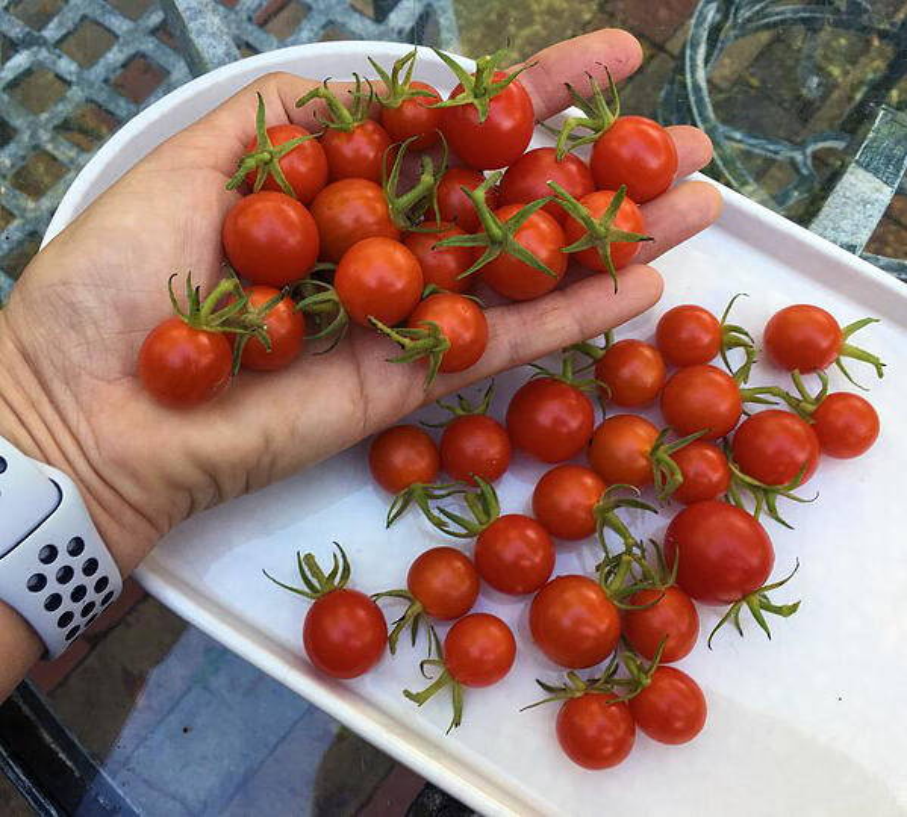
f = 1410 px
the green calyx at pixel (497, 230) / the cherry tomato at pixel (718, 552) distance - 0.101 m
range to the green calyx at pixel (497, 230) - 0.352 m
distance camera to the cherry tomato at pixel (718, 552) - 0.367 m
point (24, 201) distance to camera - 0.496 m
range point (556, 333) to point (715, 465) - 0.056 m
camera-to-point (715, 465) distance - 0.381 m
